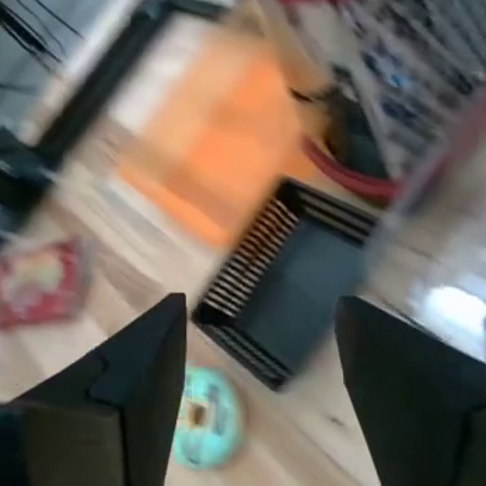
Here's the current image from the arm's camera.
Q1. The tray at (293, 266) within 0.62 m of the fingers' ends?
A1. Yep

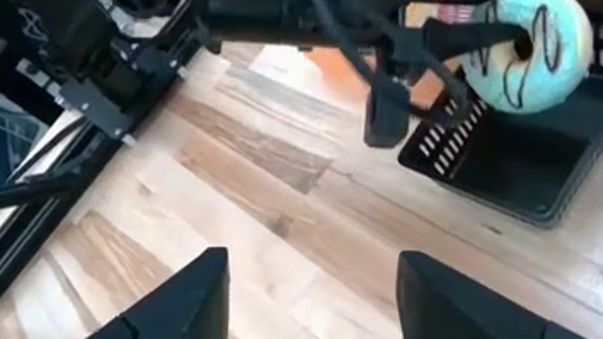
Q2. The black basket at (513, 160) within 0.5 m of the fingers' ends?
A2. Yep

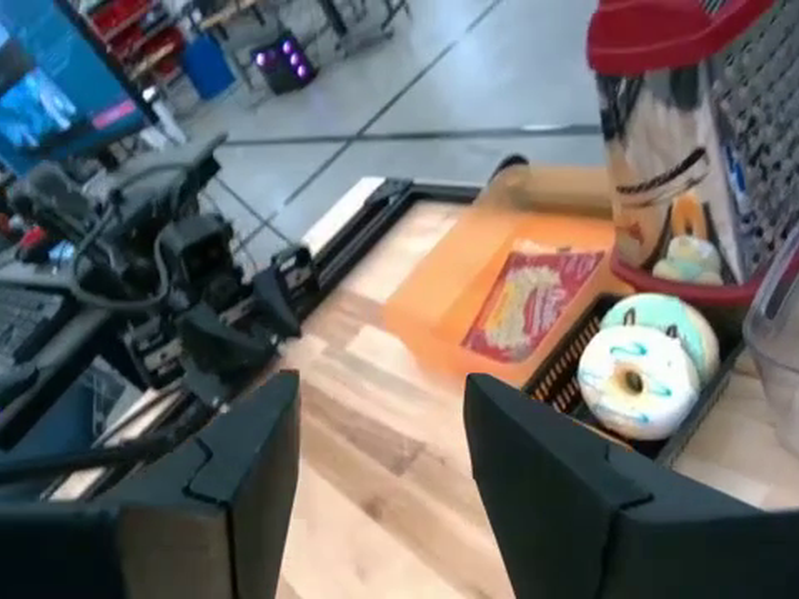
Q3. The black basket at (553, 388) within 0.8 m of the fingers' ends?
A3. Yep

